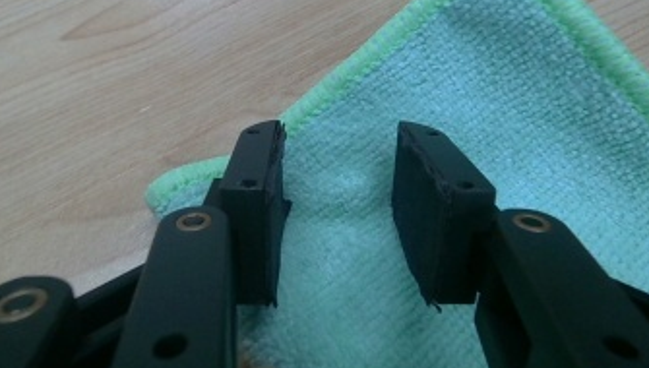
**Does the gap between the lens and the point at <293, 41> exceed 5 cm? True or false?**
true

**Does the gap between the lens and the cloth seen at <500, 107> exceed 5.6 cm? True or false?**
true

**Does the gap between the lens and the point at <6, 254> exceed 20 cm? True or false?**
false

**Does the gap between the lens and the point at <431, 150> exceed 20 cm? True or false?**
false

